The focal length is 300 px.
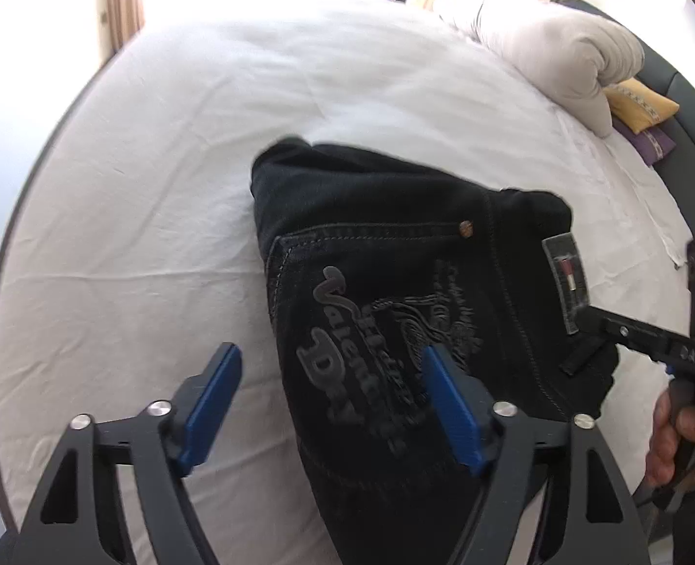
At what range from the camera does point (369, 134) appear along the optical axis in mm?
223

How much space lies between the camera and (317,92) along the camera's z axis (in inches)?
9.40

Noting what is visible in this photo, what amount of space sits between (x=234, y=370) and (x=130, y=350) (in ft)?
0.188

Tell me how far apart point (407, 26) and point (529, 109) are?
0.373 metres

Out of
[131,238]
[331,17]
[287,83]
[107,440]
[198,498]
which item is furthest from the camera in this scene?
[331,17]

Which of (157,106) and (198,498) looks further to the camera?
(157,106)

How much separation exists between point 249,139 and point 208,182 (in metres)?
0.050

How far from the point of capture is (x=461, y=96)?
13.58 inches

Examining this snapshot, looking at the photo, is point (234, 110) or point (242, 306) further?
point (234, 110)

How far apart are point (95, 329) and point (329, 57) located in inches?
14.33

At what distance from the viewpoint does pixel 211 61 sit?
0.232m

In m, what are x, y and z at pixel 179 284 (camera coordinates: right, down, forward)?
(-0.079, 0.002, 0.127)

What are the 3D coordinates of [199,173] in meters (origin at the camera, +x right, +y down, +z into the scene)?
(-0.089, -0.066, 0.160)

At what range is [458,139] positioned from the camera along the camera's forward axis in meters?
0.268

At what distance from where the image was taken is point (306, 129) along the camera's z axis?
20.5 cm

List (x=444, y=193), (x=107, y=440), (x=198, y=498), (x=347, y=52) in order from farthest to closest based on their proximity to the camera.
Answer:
(x=347, y=52), (x=444, y=193), (x=198, y=498), (x=107, y=440)

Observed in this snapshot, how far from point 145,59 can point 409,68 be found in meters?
0.347

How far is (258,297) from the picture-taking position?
13.7 centimetres

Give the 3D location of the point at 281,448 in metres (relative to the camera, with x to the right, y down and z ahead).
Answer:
(-0.027, 0.071, 0.113)

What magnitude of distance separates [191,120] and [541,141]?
487 mm

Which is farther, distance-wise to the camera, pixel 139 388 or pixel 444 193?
pixel 444 193

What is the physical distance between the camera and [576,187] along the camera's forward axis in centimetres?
33.8

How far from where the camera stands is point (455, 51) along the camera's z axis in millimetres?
532
